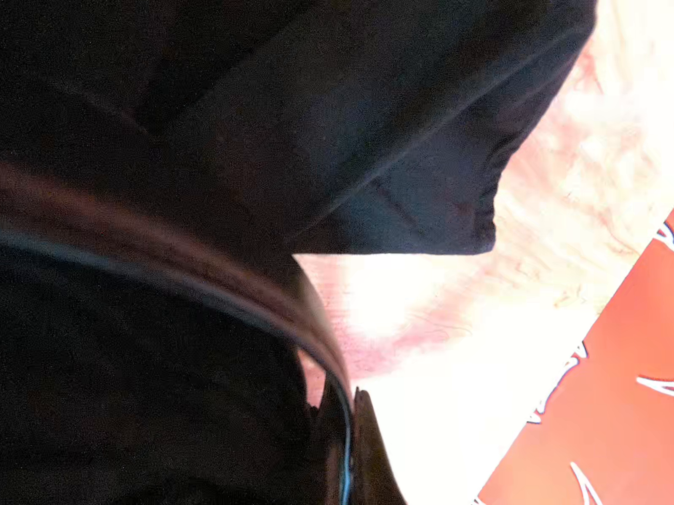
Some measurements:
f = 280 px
Depth ordering question: pixel (650, 235) in front of pixel (426, 303) relative to the camera? Yes or no?
=> no
How far off is pixel (463, 291) from whoever took this picture (metres)? Reply in plain English.
=> 0.198 m, roughly.
What's the camera's distance to pixel (506, 435) (metres)? Reply in plain English.
=> The depth is 0.432 m.
What depth would a depth sensor at the camera report for pixel (643, 215) (metres)? Reply in plain English.
=> The camera is 0.320 m from pixel (643, 215).
What depth would a depth sensor at the camera report for pixel (361, 440) (metres)? Reply in plain English.
=> Roughly 0.069 m from the viewpoint.
